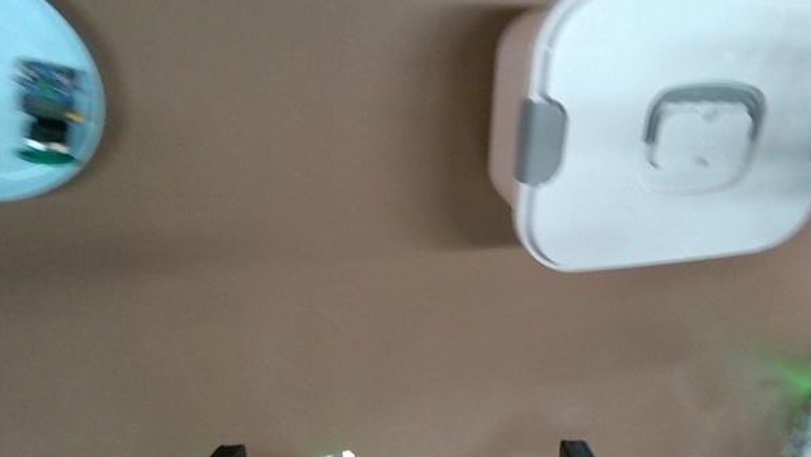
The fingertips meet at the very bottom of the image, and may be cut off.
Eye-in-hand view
**The distance from the gripper fingertips to the box at 680,42 is what? Reply in plain English.**
About 383mm.

